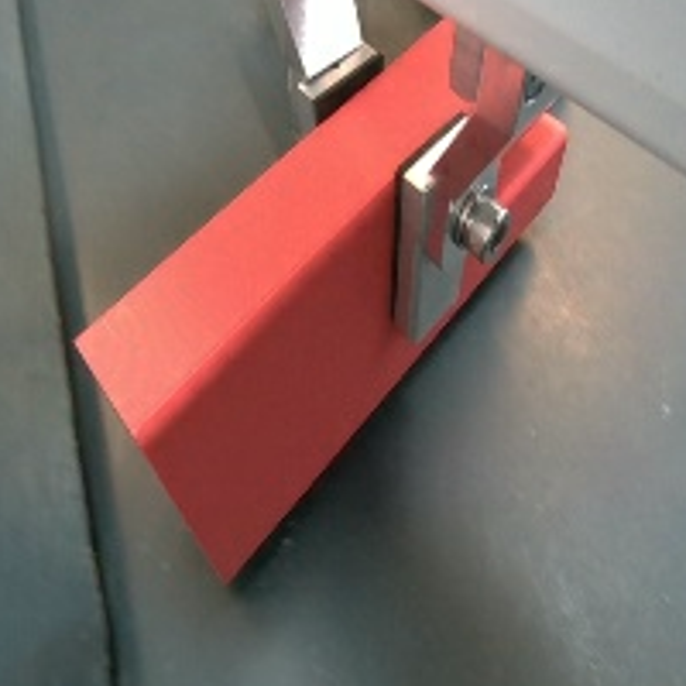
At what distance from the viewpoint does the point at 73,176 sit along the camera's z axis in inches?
9.15

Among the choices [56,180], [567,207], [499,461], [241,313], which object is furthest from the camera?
[56,180]

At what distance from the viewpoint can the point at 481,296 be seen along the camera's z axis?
19.1 cm

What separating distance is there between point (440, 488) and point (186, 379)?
8.5 centimetres

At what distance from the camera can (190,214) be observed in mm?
218

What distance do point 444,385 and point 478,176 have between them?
0.06 meters

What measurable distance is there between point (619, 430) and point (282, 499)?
0.11 m

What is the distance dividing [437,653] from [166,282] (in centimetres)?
9.9

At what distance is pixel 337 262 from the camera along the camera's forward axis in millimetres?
123

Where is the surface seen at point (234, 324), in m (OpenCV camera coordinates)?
(-0.022, -0.003, 0.112)

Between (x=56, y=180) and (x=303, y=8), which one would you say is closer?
(x=303, y=8)

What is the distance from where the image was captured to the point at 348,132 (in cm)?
13.6

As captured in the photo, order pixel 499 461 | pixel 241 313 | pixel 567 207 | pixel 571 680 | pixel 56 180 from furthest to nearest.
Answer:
pixel 56 180
pixel 567 207
pixel 499 461
pixel 571 680
pixel 241 313

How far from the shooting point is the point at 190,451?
4.45 inches

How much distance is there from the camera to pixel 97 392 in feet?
0.60

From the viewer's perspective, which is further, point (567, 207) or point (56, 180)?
point (56, 180)

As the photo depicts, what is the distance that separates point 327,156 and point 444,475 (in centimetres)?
7.9

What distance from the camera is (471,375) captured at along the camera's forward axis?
0.18 m

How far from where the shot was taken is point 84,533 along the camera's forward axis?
14.9 cm

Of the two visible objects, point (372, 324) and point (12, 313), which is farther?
point (12, 313)

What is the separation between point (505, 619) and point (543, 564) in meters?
0.02

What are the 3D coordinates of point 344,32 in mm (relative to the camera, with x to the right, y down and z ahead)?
(1, -62, 143)

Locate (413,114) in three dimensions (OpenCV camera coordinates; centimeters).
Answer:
(1.8, -4.3, 13.7)
